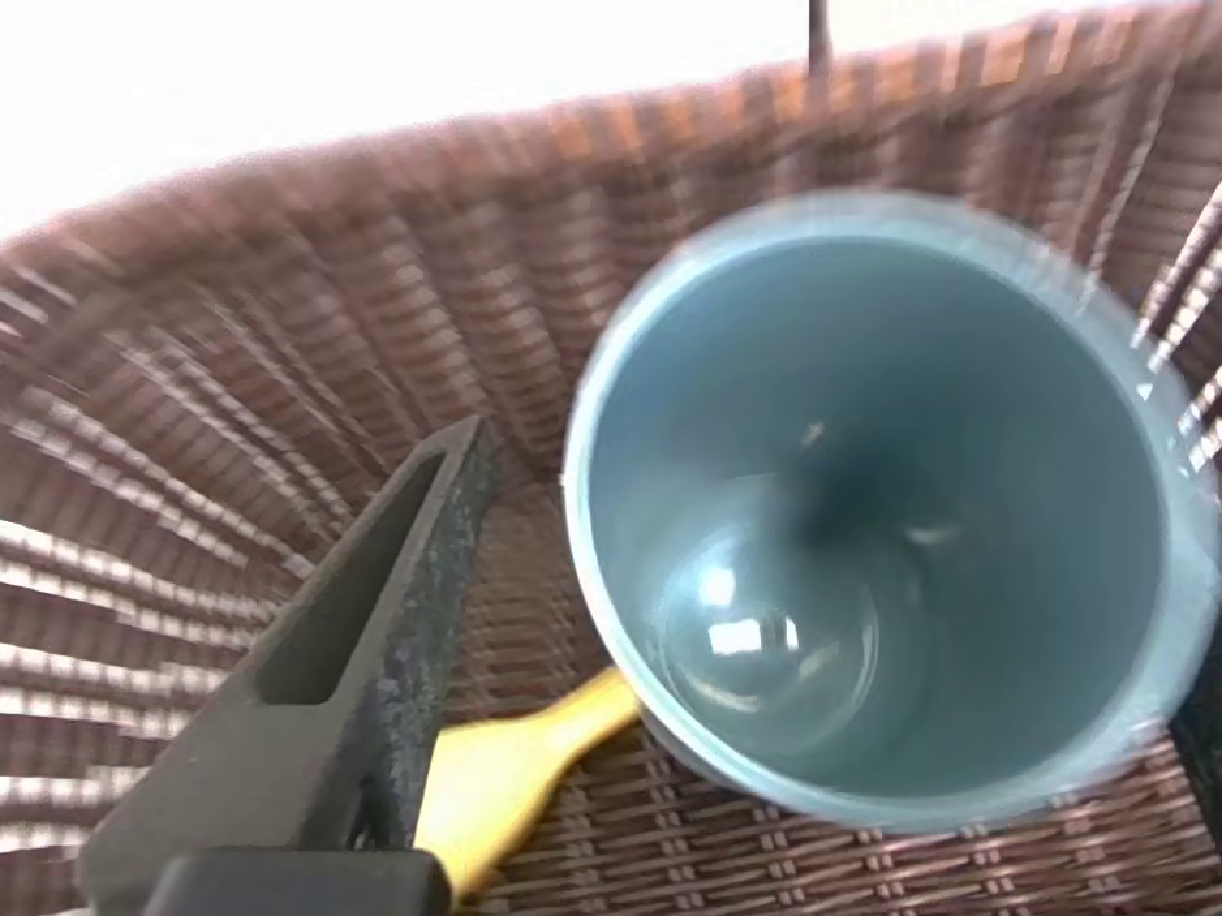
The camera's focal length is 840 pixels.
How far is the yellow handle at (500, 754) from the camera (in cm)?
19.5
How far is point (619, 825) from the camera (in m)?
0.194
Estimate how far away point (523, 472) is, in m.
0.226
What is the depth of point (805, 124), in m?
0.159
